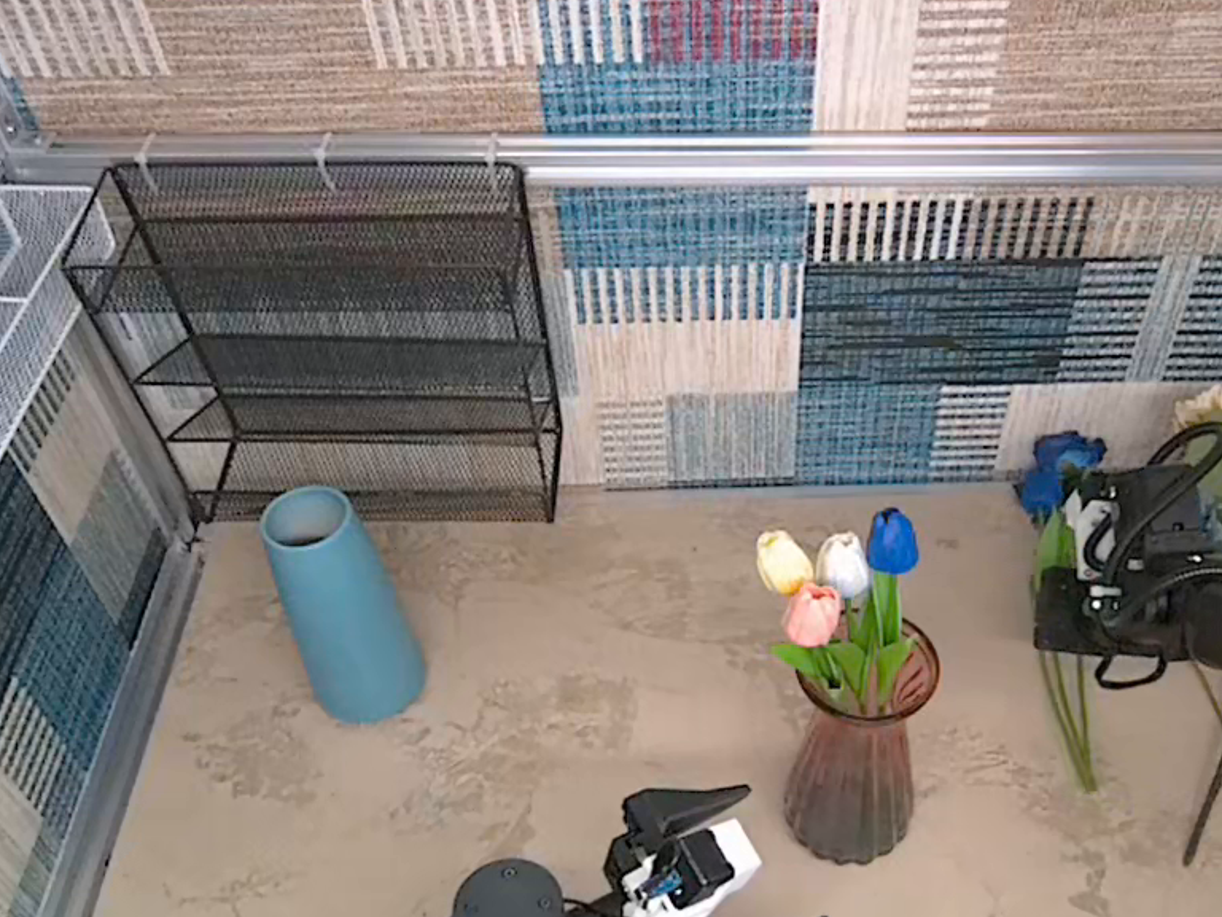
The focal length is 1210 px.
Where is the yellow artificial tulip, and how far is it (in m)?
(775, 554), 0.769 m
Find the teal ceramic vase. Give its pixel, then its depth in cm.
(365, 663), 100.6 cm
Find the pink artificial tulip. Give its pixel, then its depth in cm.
(813, 615), 74.2 cm
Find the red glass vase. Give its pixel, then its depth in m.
(848, 788), 1.020 m
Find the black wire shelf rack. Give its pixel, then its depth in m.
(373, 336), 1.130 m
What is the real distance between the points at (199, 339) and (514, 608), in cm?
37.4
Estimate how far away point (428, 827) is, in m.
1.00
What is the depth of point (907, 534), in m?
0.79
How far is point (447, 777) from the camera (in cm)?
103.1
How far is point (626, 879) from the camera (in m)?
0.73
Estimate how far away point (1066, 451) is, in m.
1.22
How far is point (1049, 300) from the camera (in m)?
1.12
